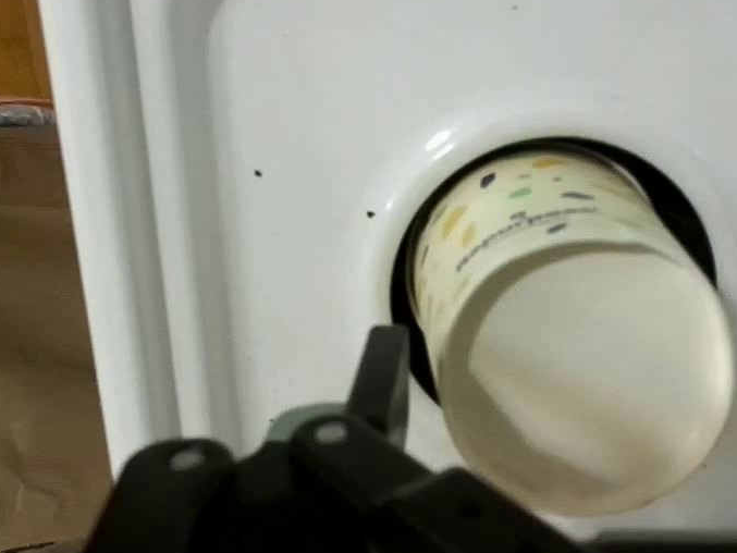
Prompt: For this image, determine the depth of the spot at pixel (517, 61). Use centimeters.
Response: 22.2 centimeters.

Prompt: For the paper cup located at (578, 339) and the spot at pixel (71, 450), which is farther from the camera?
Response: The spot at pixel (71, 450).

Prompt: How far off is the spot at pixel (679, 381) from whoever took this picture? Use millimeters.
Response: 154 millimeters.

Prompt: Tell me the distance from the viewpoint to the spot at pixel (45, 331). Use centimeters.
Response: 45.4 centimeters.

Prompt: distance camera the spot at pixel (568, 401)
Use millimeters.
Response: 159 millimeters.

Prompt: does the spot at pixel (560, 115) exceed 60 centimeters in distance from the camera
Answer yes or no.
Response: No.

